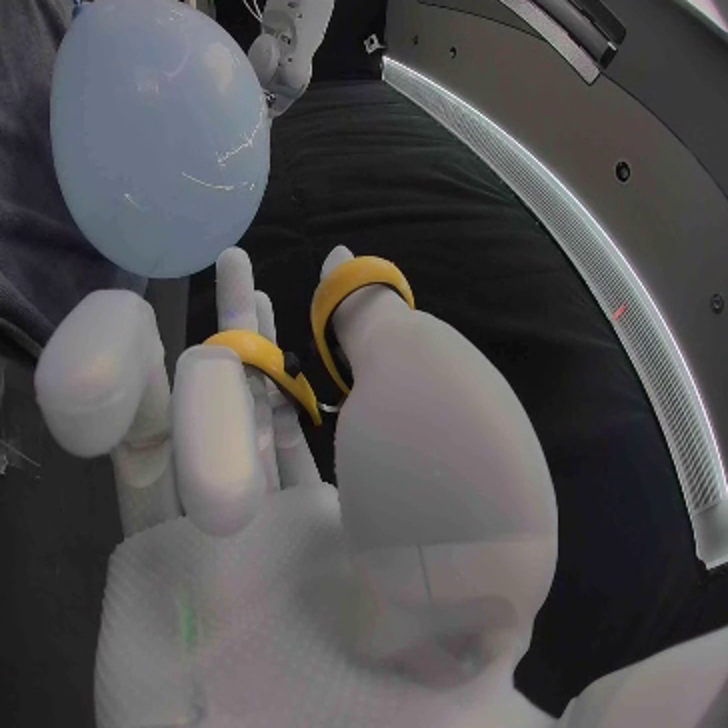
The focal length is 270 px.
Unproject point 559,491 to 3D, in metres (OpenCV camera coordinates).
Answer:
(0.637, 0.325, 0.720)

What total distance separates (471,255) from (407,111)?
1.357 meters

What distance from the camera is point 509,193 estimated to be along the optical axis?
1.413 metres

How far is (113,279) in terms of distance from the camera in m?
0.184

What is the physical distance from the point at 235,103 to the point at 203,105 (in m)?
0.025

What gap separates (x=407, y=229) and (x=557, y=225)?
3.053 feet

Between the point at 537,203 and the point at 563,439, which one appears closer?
the point at 563,439

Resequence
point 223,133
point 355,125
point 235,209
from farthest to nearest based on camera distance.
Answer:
point 355,125, point 235,209, point 223,133

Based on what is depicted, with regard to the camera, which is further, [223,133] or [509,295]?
[509,295]

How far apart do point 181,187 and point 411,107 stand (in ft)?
7.731

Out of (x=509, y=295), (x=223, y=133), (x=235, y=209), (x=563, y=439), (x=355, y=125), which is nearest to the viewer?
(x=223, y=133)

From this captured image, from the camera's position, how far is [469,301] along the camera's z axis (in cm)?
98.4

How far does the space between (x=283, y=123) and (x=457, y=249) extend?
1296 millimetres

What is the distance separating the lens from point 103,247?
5.10 inches

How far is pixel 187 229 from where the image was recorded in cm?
15.4

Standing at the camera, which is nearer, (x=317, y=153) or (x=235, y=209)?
(x=235, y=209)

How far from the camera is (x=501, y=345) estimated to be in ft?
3.025

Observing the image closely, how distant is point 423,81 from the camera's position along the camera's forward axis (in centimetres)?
167.7

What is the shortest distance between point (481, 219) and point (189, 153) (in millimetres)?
1390

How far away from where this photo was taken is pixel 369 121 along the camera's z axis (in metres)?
1.558

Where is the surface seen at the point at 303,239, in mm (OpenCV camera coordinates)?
(-229, -388, 979)

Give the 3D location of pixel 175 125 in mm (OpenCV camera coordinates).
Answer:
(-110, -117, 111)

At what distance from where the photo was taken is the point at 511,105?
120.3 centimetres
